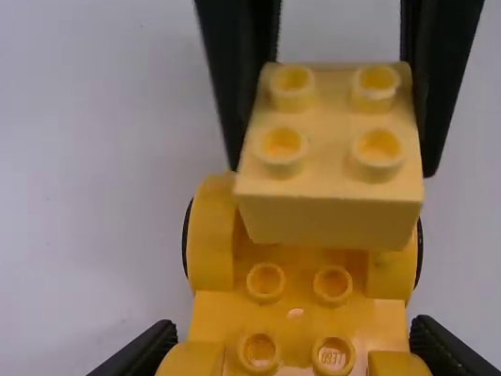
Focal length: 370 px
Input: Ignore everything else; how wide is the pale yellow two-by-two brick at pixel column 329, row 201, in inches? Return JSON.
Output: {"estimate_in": 1.2}
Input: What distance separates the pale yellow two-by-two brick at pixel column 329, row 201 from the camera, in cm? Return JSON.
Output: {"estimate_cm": 6.2}
